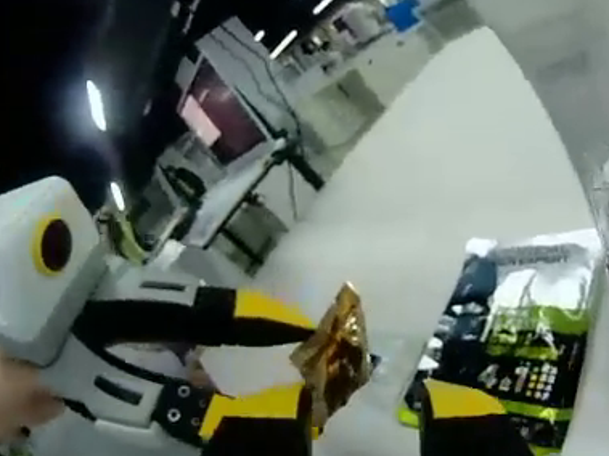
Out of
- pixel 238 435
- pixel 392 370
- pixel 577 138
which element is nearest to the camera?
pixel 238 435

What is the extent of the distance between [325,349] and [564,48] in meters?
0.163

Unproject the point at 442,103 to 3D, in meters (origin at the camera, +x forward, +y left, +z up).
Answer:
(0.577, -0.254, 0.240)

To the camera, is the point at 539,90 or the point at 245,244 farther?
the point at 245,244

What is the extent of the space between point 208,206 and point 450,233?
2.190ft

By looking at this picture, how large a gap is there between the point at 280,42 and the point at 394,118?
15.617 ft

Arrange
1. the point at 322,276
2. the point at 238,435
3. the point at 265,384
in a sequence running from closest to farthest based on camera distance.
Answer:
1. the point at 238,435
2. the point at 265,384
3. the point at 322,276

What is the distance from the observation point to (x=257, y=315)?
171 mm

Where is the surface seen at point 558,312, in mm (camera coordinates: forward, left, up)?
(161, -153, -52)

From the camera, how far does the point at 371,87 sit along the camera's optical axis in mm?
2834

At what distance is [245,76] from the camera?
2.049ft

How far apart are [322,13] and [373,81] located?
248.2 cm

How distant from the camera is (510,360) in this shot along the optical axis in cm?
16.8

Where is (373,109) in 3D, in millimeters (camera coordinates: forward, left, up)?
(3346, -687, 1236)

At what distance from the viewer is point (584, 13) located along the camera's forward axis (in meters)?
0.071

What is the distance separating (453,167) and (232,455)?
0.400 meters

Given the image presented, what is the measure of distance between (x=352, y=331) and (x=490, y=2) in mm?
150

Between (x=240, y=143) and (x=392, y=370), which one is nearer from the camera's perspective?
(x=392, y=370)

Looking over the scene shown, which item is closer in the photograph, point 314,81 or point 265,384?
point 265,384

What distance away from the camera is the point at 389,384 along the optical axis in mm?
235

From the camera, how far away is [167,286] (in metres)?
0.177

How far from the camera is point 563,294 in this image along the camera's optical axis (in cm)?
16.6

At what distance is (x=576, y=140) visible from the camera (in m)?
0.108
